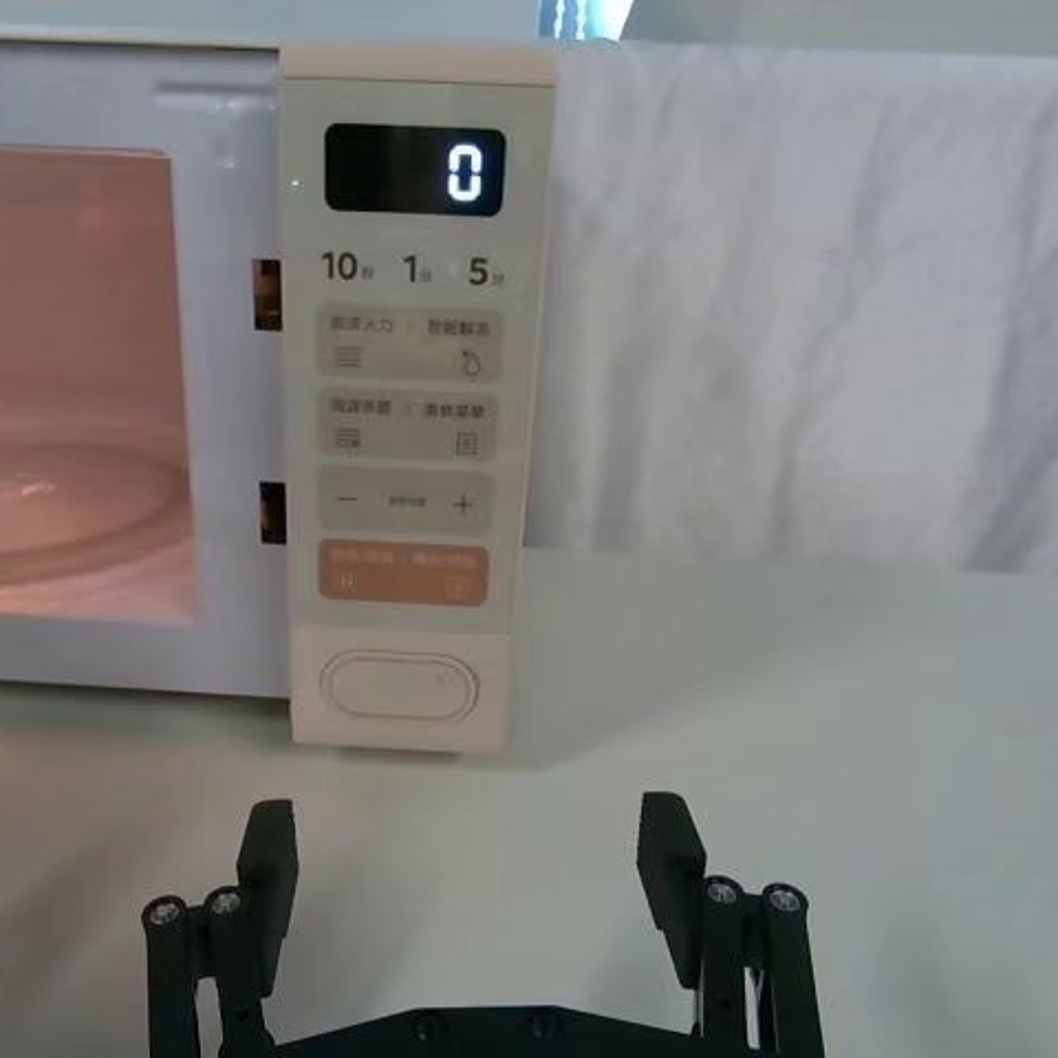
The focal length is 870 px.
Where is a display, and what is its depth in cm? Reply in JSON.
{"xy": [417, 168], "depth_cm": 25.2}
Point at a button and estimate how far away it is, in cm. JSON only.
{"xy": [400, 686], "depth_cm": 32.2}
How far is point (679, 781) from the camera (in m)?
0.344
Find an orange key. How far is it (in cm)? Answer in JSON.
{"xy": [400, 574], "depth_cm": 30.4}
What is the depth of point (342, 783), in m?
0.333
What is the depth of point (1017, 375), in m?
0.590
